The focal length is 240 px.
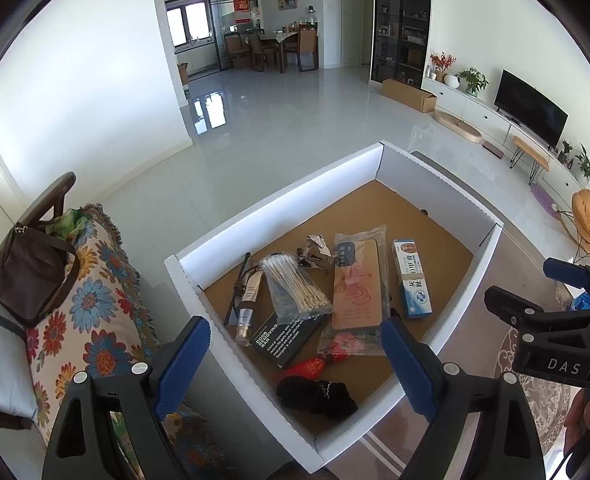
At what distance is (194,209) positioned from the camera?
119.9 centimetres

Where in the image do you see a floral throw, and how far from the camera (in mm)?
(95, 295), 433 mm

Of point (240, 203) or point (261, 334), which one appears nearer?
point (261, 334)

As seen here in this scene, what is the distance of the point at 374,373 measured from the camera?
26.7 centimetres

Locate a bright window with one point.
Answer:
(188, 23)

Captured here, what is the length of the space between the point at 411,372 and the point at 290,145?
5.548 ft

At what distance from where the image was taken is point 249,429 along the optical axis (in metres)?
0.558

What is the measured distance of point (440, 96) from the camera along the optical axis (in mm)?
2033

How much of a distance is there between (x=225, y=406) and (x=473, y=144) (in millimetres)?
2794

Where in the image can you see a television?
[529, 107]

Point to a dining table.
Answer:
[278, 40]

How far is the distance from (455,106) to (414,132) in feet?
3.100

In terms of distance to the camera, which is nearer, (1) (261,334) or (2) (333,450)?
(2) (333,450)

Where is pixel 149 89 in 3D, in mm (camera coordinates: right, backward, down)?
(-973, -1141, -1045)

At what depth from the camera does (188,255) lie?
29.5 centimetres

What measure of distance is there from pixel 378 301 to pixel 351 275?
60 millimetres

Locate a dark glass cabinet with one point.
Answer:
(401, 34)

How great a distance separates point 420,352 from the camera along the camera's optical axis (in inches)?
2.89

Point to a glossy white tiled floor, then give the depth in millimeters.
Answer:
[283,115], 1962 millimeters

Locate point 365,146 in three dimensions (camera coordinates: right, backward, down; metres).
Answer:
(0.520, -1.620, -0.705)

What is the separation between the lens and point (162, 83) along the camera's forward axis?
118.2 centimetres

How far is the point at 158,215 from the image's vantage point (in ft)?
3.882

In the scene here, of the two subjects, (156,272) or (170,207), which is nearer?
(156,272)
